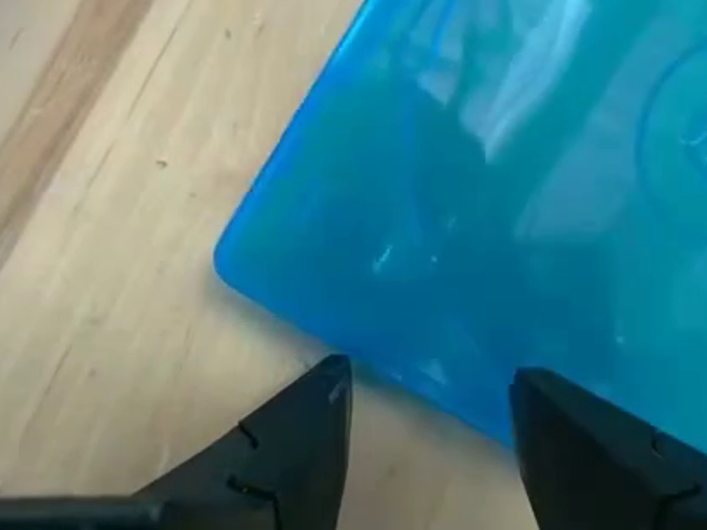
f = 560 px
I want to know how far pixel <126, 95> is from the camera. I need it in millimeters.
104
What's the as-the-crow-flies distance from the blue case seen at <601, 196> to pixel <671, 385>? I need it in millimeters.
41
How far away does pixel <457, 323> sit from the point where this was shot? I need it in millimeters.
105
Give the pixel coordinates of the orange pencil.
can't see any orange pencil
